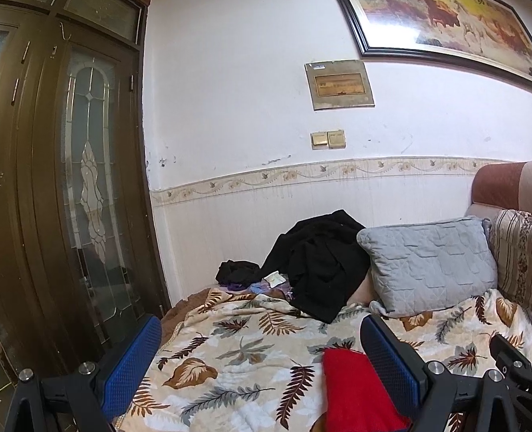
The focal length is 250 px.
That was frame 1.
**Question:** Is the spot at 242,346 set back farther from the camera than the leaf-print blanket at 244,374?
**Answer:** yes

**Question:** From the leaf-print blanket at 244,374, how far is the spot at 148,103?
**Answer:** Taking depth into account, the leaf-print blanket at 244,374 and the spot at 148,103 are 153.8 cm apart.

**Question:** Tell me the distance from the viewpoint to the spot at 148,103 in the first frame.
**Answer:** The spot at 148,103 in the first frame is at a depth of 131.2 cm.

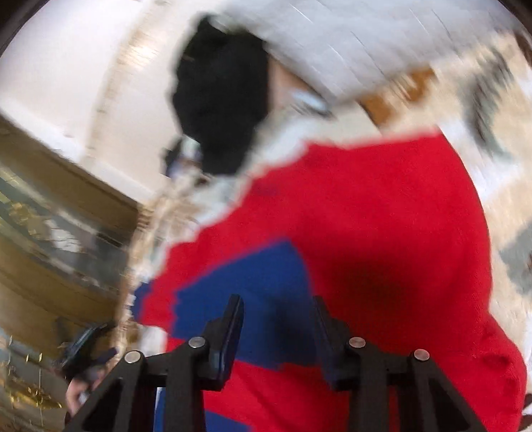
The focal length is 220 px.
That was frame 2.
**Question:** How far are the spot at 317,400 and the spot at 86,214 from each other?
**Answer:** Measured point to point, the spot at 317,400 and the spot at 86,214 are 129.2 cm apart.

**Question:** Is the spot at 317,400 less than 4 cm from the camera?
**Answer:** no

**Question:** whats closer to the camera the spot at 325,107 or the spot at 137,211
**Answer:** Checking the spot at 325,107 against the spot at 137,211, the one with less depth is the spot at 325,107.

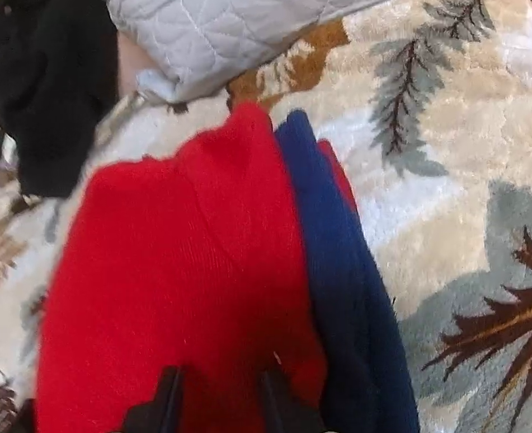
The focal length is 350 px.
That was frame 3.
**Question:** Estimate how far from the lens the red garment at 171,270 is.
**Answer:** The red garment at 171,270 is at a depth of 14.6 cm.

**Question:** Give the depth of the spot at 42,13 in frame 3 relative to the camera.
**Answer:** The spot at 42,13 in frame 3 sits 40.6 cm from the camera.

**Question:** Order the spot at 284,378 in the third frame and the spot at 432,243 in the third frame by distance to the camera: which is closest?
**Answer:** Between the spot at 284,378 in the third frame and the spot at 432,243 in the third frame, the one that comes first in depth is the spot at 284,378 in the third frame.

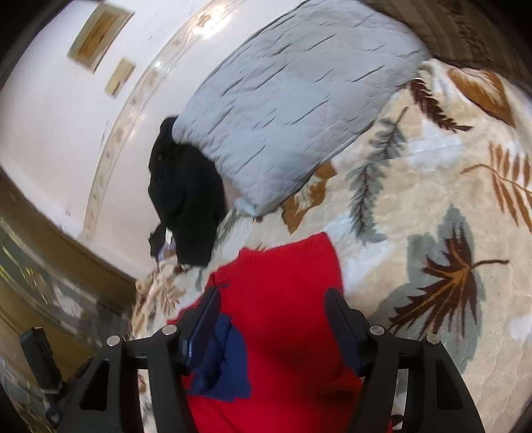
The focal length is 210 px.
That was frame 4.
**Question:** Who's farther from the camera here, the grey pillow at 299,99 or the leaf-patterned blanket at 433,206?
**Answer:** When the grey pillow at 299,99 and the leaf-patterned blanket at 433,206 are compared by camera distance, the farther is the grey pillow.

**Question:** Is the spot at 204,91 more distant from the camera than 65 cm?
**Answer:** no

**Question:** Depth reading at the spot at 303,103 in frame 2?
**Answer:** The spot at 303,103 in frame 2 is at a depth of 30.9 cm.

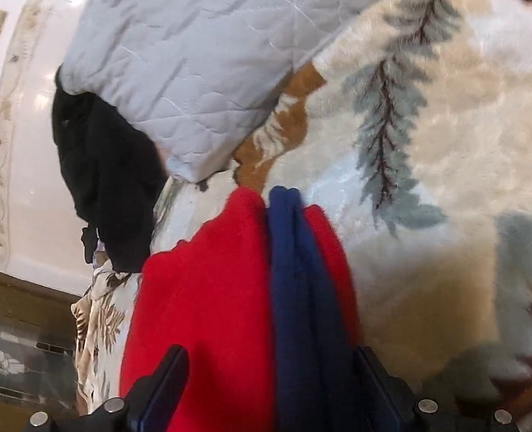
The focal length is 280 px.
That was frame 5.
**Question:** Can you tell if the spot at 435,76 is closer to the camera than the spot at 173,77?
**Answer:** yes

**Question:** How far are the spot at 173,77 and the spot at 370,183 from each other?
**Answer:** The real-world distance between the spot at 173,77 and the spot at 370,183 is approximately 19.9 cm.

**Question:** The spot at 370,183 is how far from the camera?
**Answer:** Along the camera's viewing axis, the spot at 370,183 is 14.7 cm out.

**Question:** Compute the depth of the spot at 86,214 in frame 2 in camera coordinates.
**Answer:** The camera depth at the spot at 86,214 in frame 2 is 90.2 cm.

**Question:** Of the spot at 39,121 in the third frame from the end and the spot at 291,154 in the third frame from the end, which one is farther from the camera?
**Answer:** Checking the spot at 291,154 in the third frame from the end against the spot at 39,121 in the third frame from the end, the farther from the camera turns out to be the spot at 39,121 in the third frame from the end.

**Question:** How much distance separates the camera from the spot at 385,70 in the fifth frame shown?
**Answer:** Looking through the camera, the spot at 385,70 in the fifth frame shown is about 14.8 cm away.

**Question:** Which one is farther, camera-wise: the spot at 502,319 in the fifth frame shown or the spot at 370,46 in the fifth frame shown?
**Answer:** Comparing the spot at 502,319 in the fifth frame shown with the spot at 370,46 in the fifth frame shown, the object at greater depth is the spot at 370,46 in the fifth frame shown.

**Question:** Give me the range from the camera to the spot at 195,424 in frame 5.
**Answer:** By my estimate, the spot at 195,424 in frame 5 is 9.9 cm from the camera.

